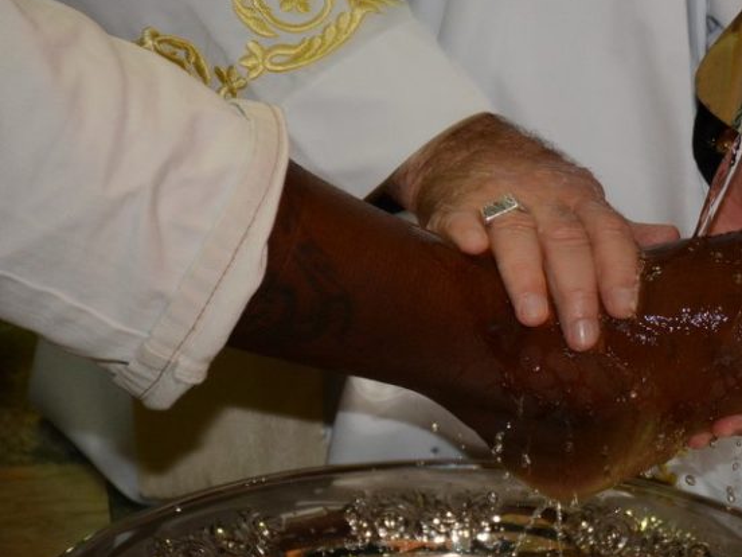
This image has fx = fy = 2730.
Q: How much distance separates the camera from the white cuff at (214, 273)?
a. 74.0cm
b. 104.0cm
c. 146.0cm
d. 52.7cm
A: c
